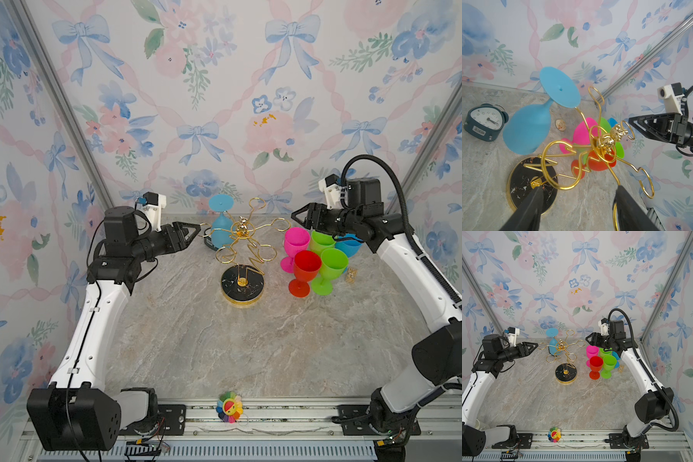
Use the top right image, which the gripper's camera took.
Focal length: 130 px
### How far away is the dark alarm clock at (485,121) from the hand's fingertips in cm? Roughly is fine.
35

